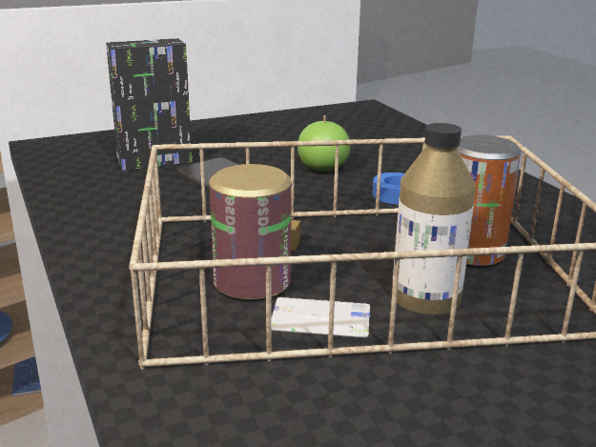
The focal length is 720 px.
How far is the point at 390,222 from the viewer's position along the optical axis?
0.82m

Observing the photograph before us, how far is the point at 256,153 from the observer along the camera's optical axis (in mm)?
1030

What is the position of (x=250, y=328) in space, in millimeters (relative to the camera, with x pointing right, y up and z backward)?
(-41, -91, -621)

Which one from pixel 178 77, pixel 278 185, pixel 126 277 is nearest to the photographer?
pixel 278 185

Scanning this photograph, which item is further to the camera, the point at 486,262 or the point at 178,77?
the point at 178,77

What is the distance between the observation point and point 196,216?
0.81 metres

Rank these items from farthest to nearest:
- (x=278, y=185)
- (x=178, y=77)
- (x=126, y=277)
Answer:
1. (x=178, y=77)
2. (x=126, y=277)
3. (x=278, y=185)

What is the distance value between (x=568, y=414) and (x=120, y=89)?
2.155 feet

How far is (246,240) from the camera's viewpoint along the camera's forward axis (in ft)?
2.07

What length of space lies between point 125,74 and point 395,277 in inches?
20.24

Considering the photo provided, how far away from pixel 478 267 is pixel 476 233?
0.04m

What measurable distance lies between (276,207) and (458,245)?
0.531 feet

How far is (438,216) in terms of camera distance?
0.60 m

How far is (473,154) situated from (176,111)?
1.433ft

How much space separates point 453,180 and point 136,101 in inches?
19.27

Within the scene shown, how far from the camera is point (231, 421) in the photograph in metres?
0.51

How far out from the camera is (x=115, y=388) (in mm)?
544

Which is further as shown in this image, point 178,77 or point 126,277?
point 178,77

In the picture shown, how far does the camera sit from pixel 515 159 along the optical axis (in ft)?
2.24

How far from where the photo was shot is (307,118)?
119.2 centimetres

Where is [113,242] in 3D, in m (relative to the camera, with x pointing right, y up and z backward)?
(-0.198, -0.020, -0.767)

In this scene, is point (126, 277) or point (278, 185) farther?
point (126, 277)

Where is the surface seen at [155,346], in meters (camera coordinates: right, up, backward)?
(-0.118, -0.102, -0.595)
